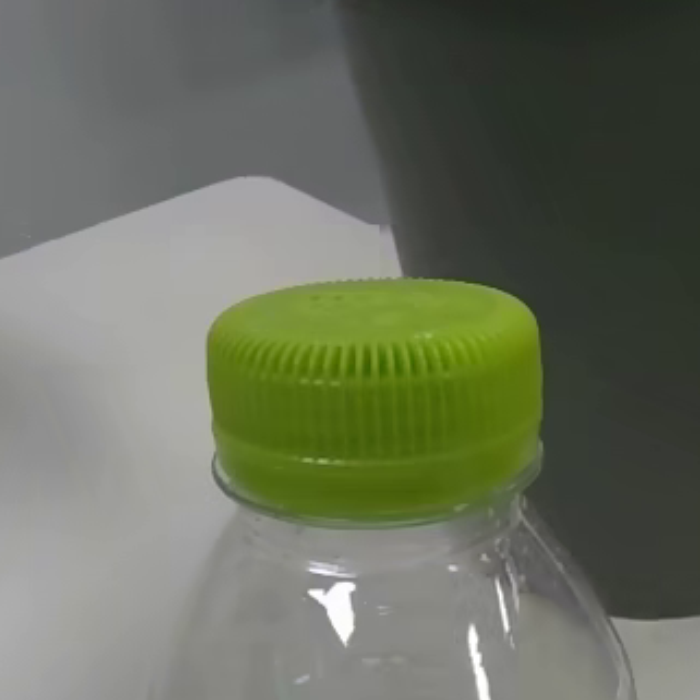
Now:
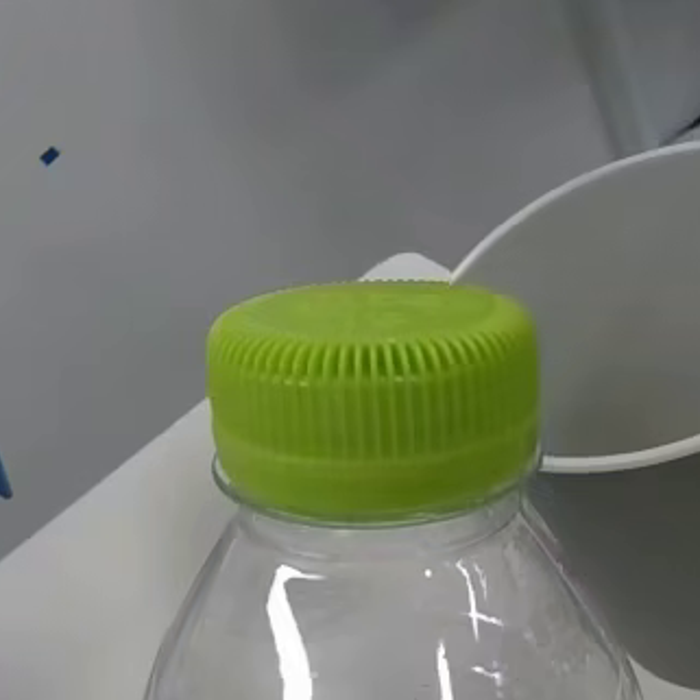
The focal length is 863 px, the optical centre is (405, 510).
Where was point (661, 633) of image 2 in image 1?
[589, 474]
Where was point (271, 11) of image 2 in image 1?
out of view
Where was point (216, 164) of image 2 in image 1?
[54, 117]
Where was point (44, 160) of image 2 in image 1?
out of view
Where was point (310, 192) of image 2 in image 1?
[154, 184]
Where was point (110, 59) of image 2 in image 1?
out of view
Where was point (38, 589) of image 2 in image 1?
out of view
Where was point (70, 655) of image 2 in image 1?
out of view
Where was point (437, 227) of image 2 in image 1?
hidden
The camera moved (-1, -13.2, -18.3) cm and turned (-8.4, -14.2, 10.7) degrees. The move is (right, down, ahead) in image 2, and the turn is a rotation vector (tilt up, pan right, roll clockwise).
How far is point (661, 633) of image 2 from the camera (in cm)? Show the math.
Same point in image 1: (589, 474)
Lens distortion: small
Without the rotation = (589, 474) rotated by (8.4, 14.2, -10.7) degrees = (812, 277)
Parallax in y = 277 - 633 = -356 px
Pixels from centre = 277 - 510 = -233 px
Depth = (focal length × move down - pixels from centre × move ahead) / parallax = (863 × (-13.2) - (-233) × (-18.3)) / (-356) = (-11391.6 - 4263.9) / (-356) = -15655.5 / (-356) = 44.0 cm
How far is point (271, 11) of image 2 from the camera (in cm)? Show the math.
Same point in image 1: out of view, so can't triangulate
Estimated depth ≈ 158.6 cm
